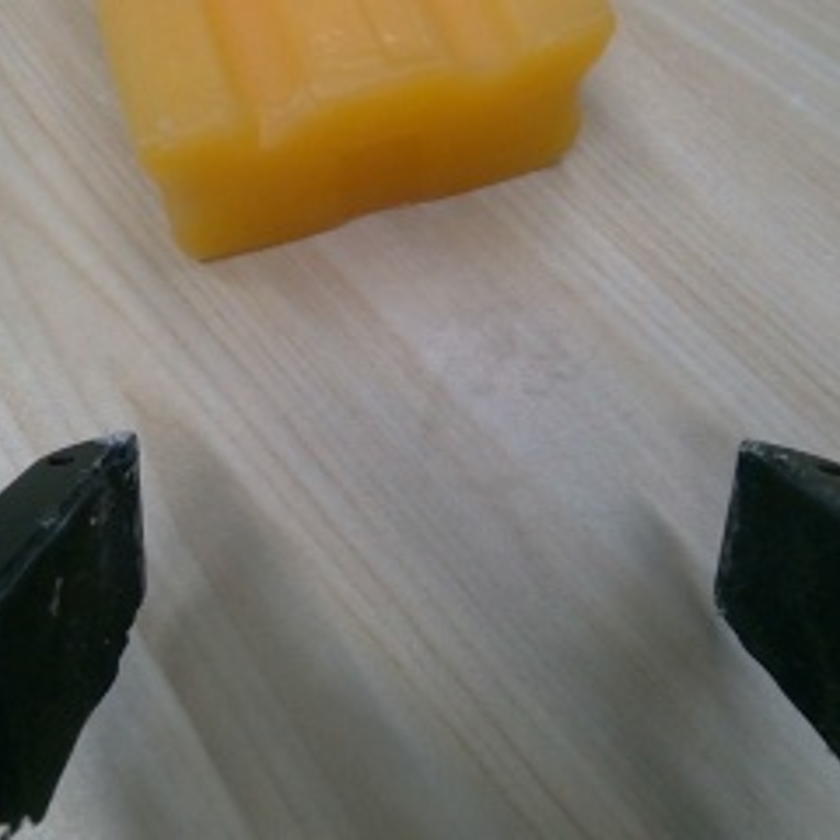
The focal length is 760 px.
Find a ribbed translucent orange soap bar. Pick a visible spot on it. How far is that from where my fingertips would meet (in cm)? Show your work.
Where the fingertips would meet: pixel (416, 463), depth ≈ 11.2 cm
Ribbed translucent orange soap bar: pixel (323, 110), depth ≈ 10.6 cm
Ahead = object depth − fingertip depth = 10.6 − 11.2 = -0.6 cm
Right of the fingertips ≈ -1.3 cm
Down from the fingertips ≈ -5.0 cm
Total distance = √(ahead² + right² + down²) = √((-0.6)² + (-1.3)² + (-5.0)²) = 5.2 cm
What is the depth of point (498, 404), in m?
0.119
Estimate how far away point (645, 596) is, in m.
0.108
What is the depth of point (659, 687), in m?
0.104
